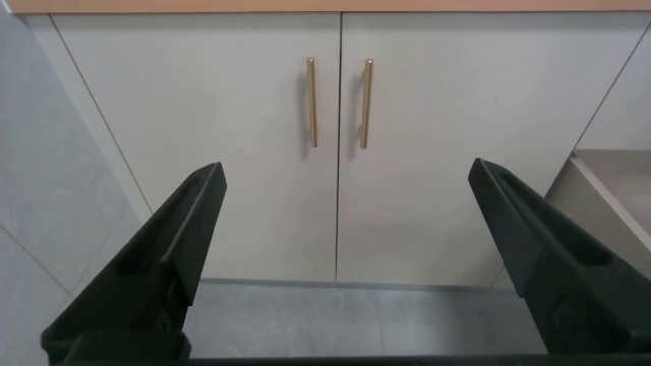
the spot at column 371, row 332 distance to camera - 30.6 in
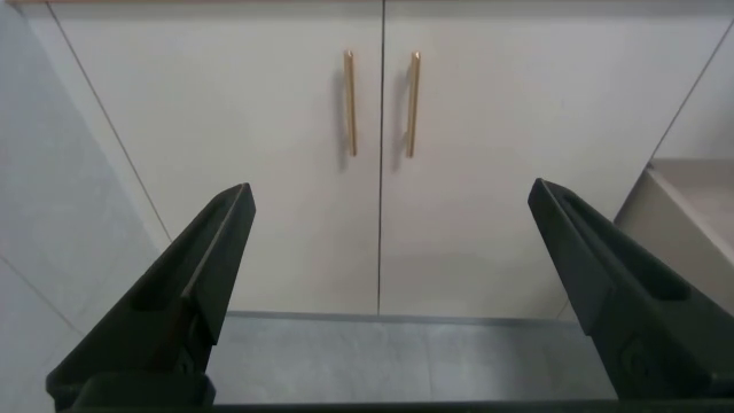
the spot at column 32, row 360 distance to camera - 16.3 in
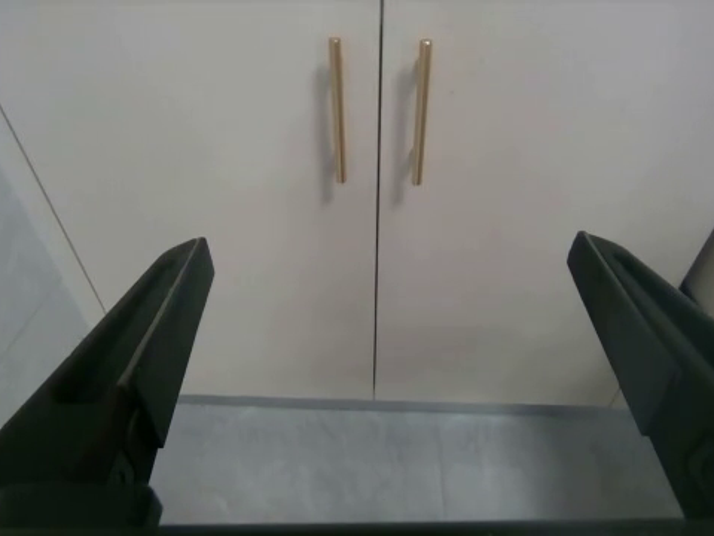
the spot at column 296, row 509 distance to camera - 28.1 in
